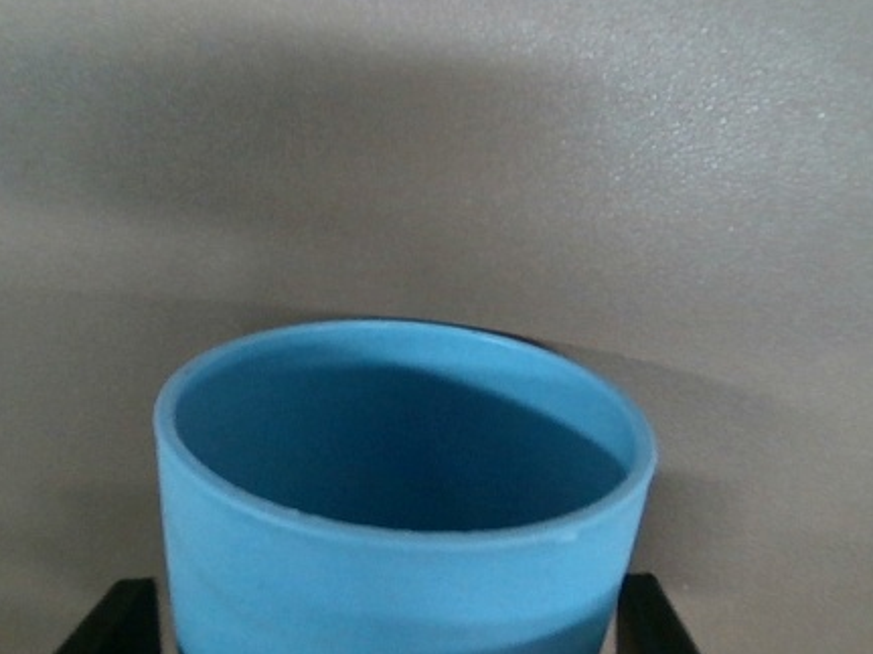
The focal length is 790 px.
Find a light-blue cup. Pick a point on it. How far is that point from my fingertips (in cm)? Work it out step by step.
Where the fingertips would meet: at (388, 590), depth ≈ 16.4 cm
Light-blue cup: at (402, 503), depth ≈ 16.7 cm
Forward = object depth - fingertip depth = 16.7 - 16.4 = 0.3 cm
Right of the fingertips ≈ 0.3 cm
Down from the fingertips ≈ -1.7 cm
Straight-line distance = sqrt(forward^2 + right^2 + down^2) = sqrt(0.3^2 + 0.3^2 + (-1.7)^2) = 1.8 cm
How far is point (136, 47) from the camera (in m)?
0.15
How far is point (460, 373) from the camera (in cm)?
15.9
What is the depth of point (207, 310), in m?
0.16
